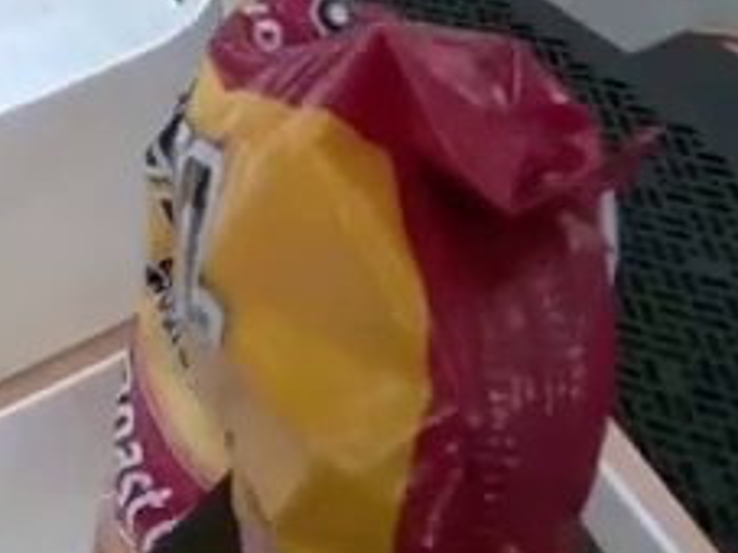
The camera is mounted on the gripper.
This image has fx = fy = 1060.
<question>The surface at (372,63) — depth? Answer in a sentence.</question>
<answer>The camera is 0.061 meters from the surface at (372,63).</answer>
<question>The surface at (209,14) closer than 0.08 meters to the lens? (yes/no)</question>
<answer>no</answer>
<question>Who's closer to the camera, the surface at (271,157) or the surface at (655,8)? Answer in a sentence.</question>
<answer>The surface at (271,157) sits closer.</answer>
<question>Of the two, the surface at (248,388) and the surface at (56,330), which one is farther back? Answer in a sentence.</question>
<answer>The more distant is the surface at (56,330).</answer>
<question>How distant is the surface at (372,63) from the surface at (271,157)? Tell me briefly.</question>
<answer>Roughly 0.008 meters.</answer>
